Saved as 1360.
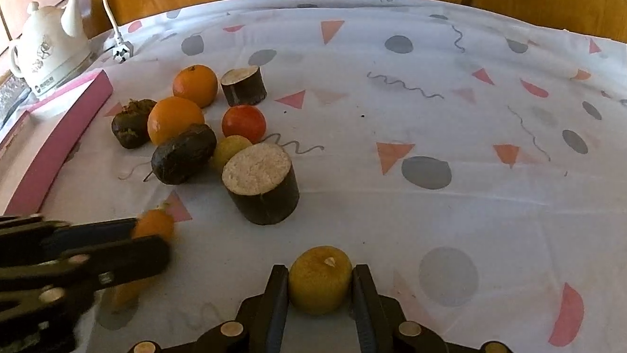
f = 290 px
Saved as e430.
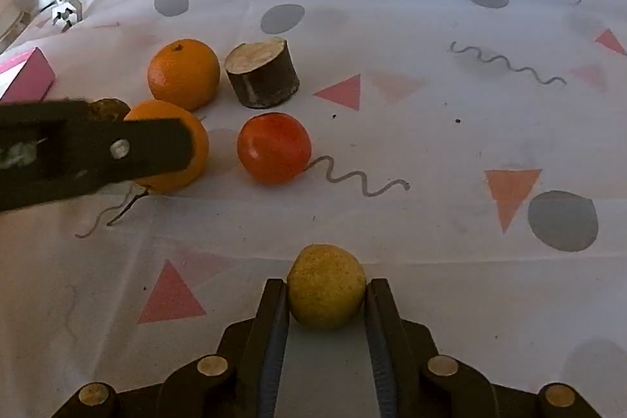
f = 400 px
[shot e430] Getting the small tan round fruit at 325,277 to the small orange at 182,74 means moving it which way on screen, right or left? left
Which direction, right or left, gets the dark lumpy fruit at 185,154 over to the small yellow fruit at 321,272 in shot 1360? right
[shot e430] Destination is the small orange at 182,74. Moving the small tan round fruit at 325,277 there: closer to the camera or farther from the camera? farther
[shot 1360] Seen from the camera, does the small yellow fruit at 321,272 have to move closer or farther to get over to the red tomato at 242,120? farther
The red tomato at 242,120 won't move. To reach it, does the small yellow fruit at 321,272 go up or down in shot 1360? up
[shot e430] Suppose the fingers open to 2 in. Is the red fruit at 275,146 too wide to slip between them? nope
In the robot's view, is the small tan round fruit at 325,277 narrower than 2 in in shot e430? yep
